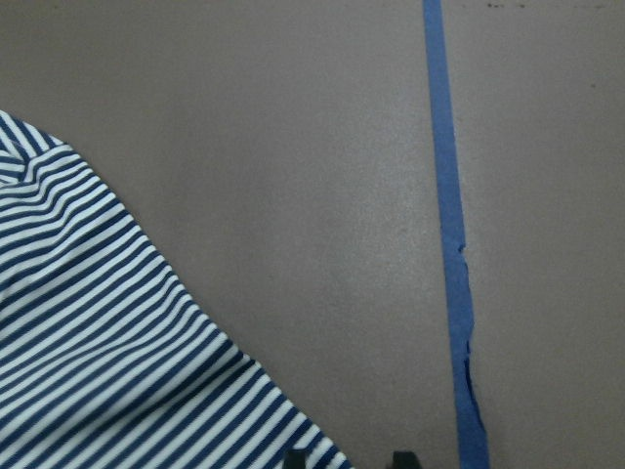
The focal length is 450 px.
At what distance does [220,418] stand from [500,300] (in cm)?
11.6

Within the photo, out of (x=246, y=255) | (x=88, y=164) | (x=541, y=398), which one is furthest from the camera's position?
(x=88, y=164)

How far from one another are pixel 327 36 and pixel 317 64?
21 mm

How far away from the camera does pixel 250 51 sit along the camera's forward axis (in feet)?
0.795

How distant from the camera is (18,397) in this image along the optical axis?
0.519 ft

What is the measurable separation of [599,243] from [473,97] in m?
0.090

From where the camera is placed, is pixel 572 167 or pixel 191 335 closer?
pixel 191 335

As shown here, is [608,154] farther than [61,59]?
No

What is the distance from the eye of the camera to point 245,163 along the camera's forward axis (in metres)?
0.211

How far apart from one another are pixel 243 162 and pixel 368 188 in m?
0.060

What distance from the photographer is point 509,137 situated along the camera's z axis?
0.214 meters

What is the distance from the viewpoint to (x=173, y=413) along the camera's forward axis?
15.8 cm

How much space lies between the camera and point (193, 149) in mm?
216

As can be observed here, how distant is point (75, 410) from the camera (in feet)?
0.505

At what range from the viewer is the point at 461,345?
0.173 metres

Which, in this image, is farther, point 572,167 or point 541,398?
point 572,167

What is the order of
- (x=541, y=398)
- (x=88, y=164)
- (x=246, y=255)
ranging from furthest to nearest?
(x=88, y=164) > (x=246, y=255) > (x=541, y=398)

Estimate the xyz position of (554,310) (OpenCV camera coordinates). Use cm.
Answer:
(9.5, 3.0, 17.8)

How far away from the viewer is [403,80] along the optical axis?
231 mm

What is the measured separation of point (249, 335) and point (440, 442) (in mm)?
79

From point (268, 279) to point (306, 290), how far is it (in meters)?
0.017

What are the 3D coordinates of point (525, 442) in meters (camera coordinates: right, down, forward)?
(0.074, 0.073, 0.158)

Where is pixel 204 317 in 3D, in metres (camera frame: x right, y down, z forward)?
(-0.041, 0.032, 0.171)
